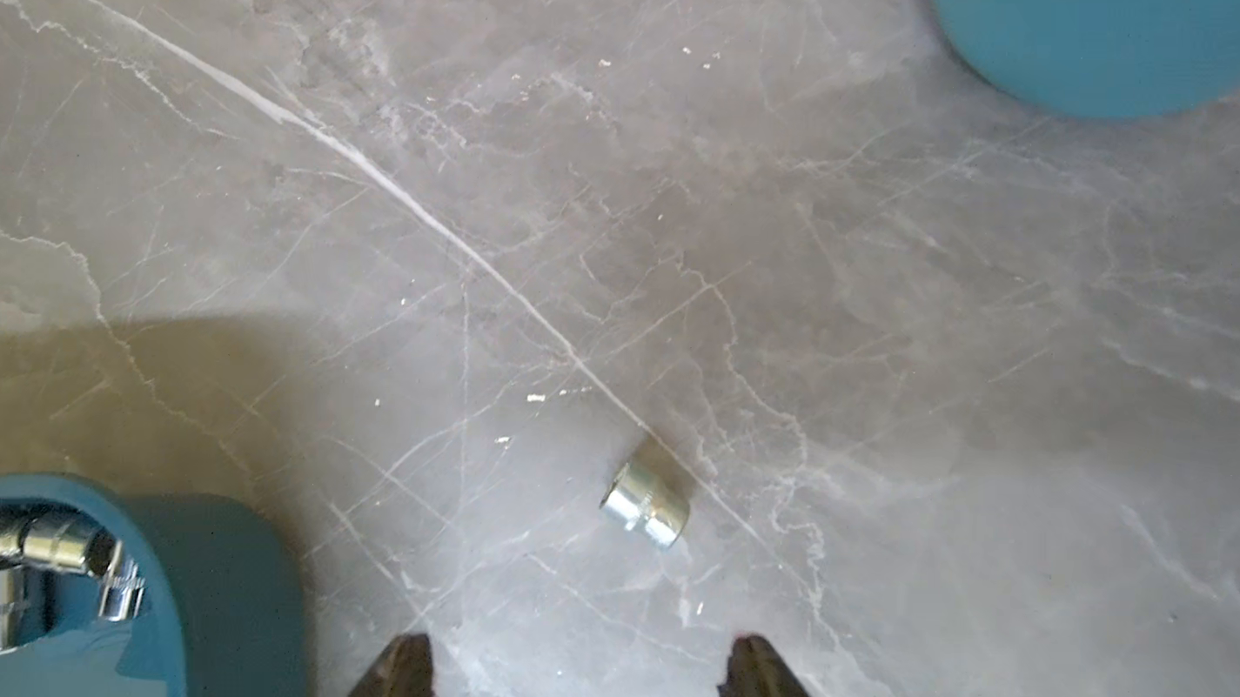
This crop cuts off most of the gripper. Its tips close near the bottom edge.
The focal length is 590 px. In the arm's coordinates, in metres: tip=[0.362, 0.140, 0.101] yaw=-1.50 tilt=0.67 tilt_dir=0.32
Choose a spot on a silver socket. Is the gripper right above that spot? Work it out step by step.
Silver socket: pixel (640, 502)
Spot straight below the gripper: (620, 560)
Error right in the picture ≈ 0.007 m
Error up in the picture ≈ 0.019 m
Picture right, in the arm's axes = (cos(yaw), sin(yaw)) = (cos(-1.50), sin(-1.50)) = (0.071, -0.997)
Picture up, in the arm's axes = (-sin(yaw), cos(yaw)) = (0.997, 0.071)
Move = error right × picture right + error up × picture up = 0.007 × (0.071, -0.997) + 0.019 × (0.997, 0.071) = (0.019, -0.006) m
New position = tip + move = (0.362, 0.140) + (0.019, -0.006) = (0.381, 0.134) m
Length of the move = √(0.019² + (-0.006)²) = 0.01992 m
Lined up (within 0.02 m)? 0.01992 < 0.02, so yes
